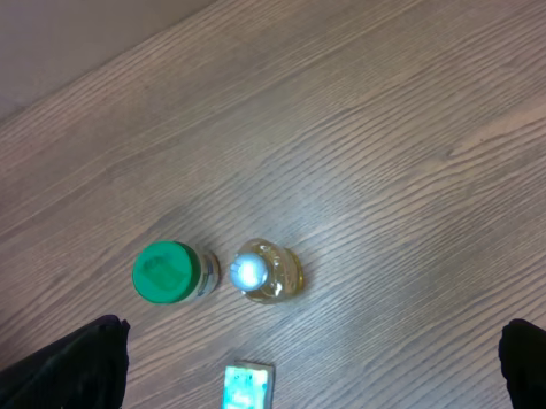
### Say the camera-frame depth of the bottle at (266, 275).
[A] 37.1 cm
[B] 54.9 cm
[A] 37.1 cm

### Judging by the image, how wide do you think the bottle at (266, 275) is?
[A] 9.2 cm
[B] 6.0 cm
[B] 6.0 cm

